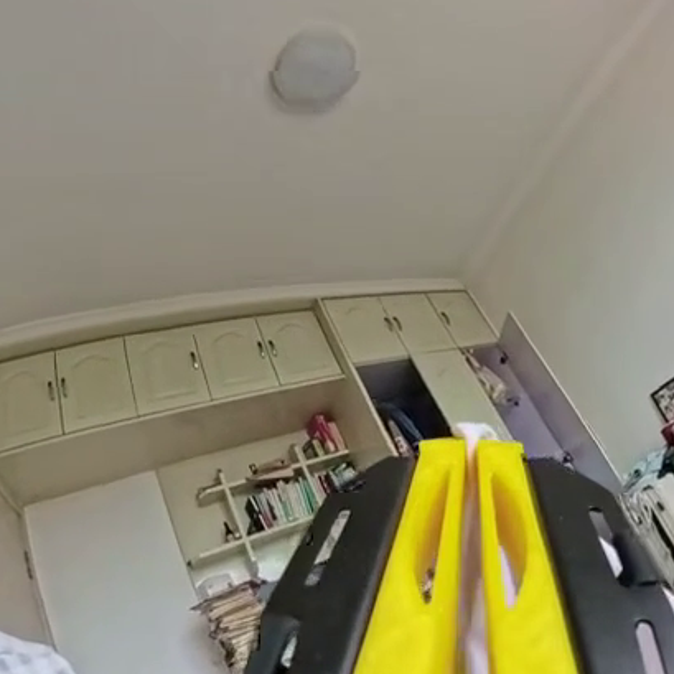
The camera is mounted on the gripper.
pixel (x=239, y=116) z distance from camera: 3.00 m
pixel (x=58, y=393) z distance from camera: 3.27 m
pixel (x=341, y=155) z distance from camera: 3.53 m
pixel (x=206, y=78) z distance from camera: 2.73 m
pixel (x=388, y=292) z distance from camera: 4.72 m
pixel (x=383, y=378) z distance from camera: 4.30 m
pixel (x=111, y=295) distance from viewpoint: 3.58 m
